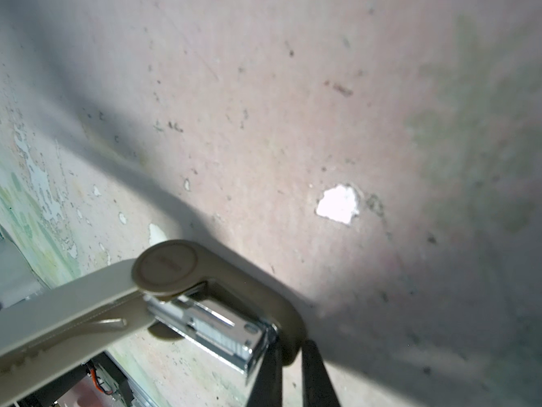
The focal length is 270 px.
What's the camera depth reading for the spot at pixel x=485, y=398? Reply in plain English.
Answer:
Maybe 6.4 cm.
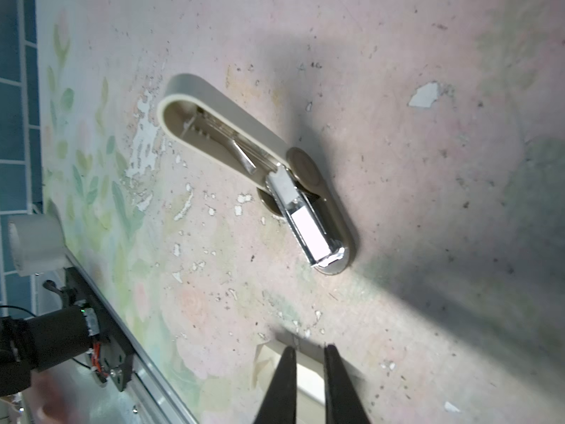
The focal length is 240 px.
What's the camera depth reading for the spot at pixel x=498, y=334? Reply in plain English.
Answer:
Maybe 9.1 cm.
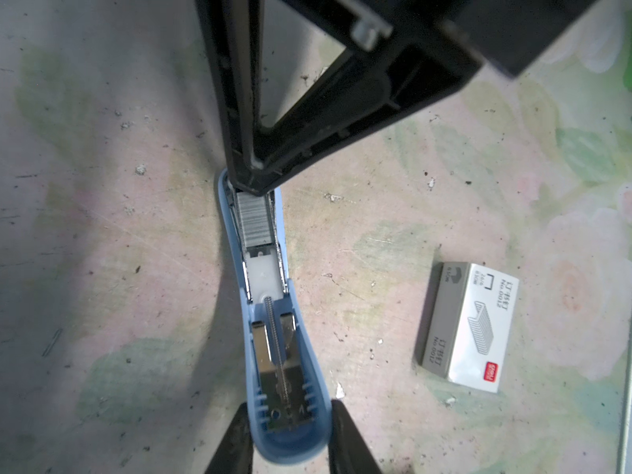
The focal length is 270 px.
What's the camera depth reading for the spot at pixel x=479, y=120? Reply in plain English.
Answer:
Maybe 16.7 cm.
